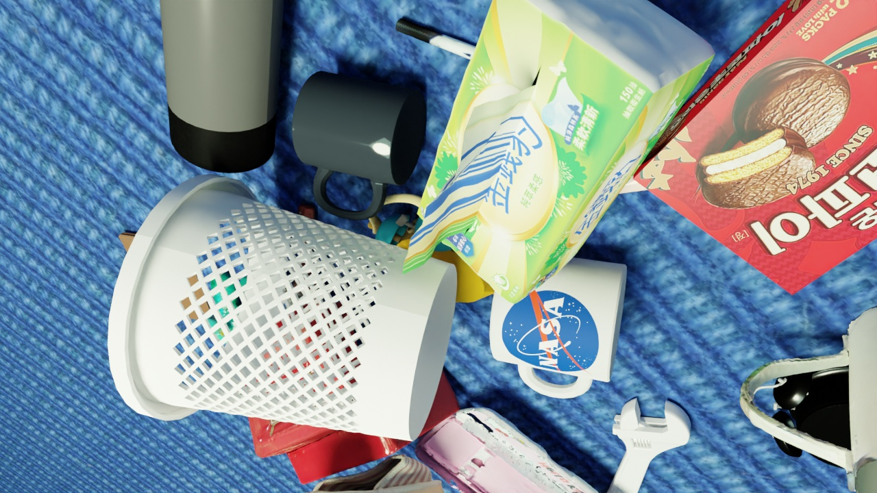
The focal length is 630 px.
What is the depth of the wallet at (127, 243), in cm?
73.4
